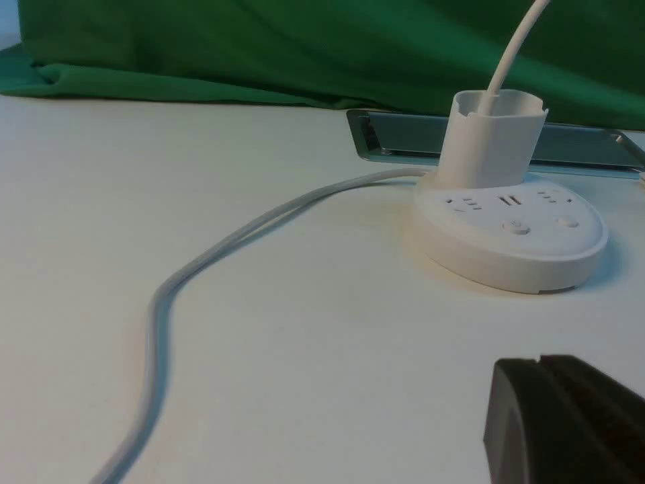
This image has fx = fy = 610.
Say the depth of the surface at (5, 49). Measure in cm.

62.8 cm

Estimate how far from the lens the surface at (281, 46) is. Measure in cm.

59.1 cm

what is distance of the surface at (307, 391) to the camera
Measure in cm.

30.4 cm

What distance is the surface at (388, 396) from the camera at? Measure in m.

0.308 m

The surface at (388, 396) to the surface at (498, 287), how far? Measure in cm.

12.8 cm

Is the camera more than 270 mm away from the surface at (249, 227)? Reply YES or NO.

YES

